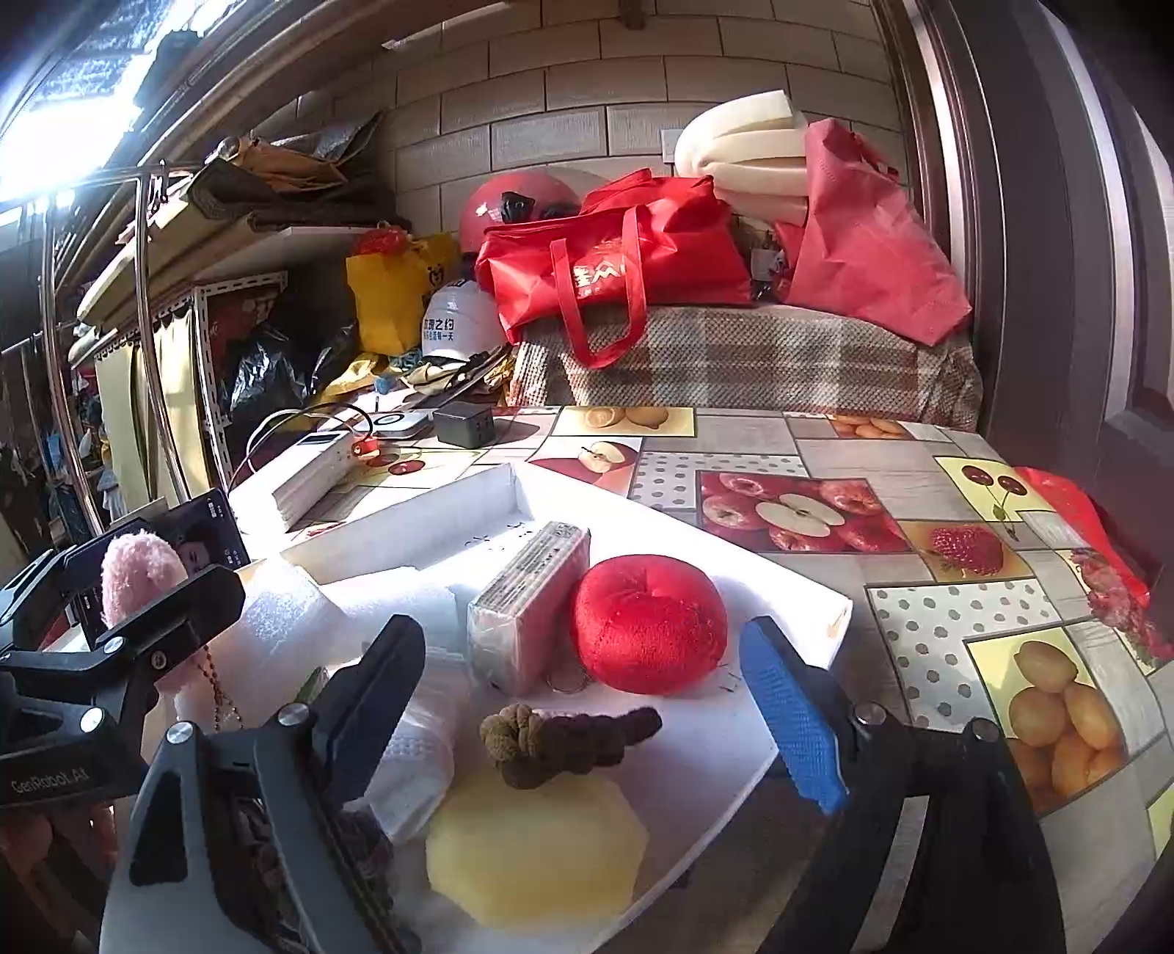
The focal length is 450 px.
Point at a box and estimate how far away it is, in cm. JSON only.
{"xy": [690, 776], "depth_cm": 14.6}
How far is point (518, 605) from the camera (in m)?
0.169
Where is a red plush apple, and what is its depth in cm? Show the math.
Pixel: (646, 617)
Edges: (572, 624), (726, 624)
Size in the image = 726 - 572 = 154 px
True size ~ 6.2 cm
Depth = focal length * true size / size in the image = 450 * 6.2 / 154 = 18.1 cm
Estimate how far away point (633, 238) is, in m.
0.537
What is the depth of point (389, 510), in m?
0.271
